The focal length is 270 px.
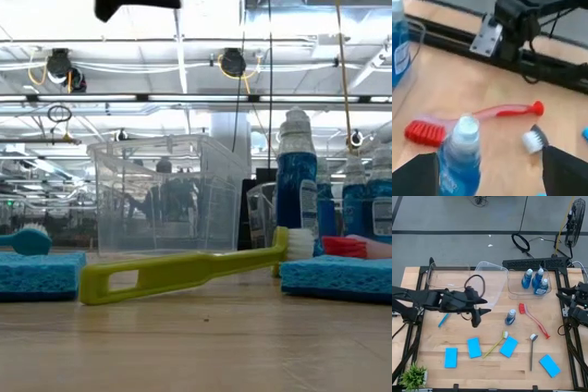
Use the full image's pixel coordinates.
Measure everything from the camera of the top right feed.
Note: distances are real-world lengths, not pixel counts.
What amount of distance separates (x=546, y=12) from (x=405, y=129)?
0.377 m

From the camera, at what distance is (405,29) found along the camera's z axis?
0.457 m

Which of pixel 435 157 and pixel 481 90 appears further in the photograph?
pixel 481 90

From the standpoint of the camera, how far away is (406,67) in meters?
0.516

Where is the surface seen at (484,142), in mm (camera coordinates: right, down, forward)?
(-10, 78, 473)

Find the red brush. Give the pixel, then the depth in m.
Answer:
(511, 110), 0.513 m

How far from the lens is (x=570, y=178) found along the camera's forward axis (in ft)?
0.272

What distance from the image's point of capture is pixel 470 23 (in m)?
0.719

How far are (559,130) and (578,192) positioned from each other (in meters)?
0.467

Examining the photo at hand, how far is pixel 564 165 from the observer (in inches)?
3.45

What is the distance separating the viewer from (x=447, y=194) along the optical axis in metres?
0.352

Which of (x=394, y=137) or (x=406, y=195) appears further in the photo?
(x=394, y=137)

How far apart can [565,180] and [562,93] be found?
54.0 cm

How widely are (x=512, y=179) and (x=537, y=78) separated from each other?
26.4 centimetres

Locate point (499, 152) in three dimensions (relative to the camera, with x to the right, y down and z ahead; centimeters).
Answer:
(1.5, 9.3, 46.5)

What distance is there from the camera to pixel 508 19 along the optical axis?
1.827ft

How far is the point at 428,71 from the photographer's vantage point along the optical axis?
570 mm

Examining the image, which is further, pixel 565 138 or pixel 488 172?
pixel 565 138
